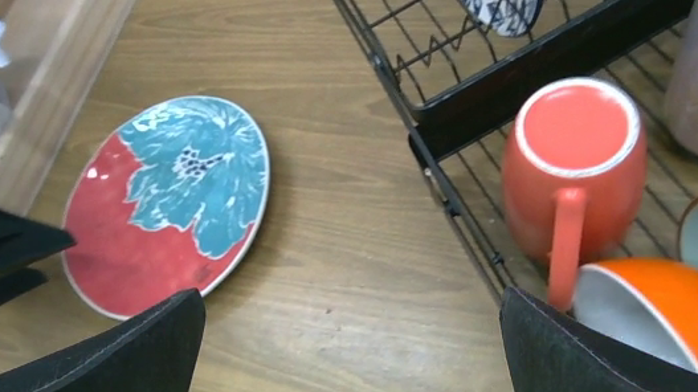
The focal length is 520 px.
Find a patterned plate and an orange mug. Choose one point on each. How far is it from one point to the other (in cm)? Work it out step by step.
Patterned plate: at (164, 207), depth: about 47.3 cm
Orange mug: at (574, 160), depth: about 24.8 cm
Difference in the image plane: about 28.5 cm
Depth difference = 47.3 - 24.8 = 22.5 cm
Distance = sqrt(difference in the image plane^2 + depth difference^2) = sqrt(28.5^2 + 22.5^2) = 36.3 cm
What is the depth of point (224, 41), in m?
0.546
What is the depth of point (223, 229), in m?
0.442
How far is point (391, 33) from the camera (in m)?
0.481
